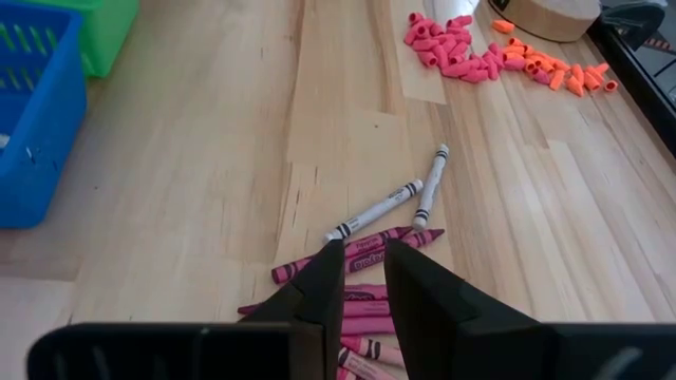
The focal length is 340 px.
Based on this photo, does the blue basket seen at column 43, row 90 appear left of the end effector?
yes
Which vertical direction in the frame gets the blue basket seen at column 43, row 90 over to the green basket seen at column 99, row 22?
up
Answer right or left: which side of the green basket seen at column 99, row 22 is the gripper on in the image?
right
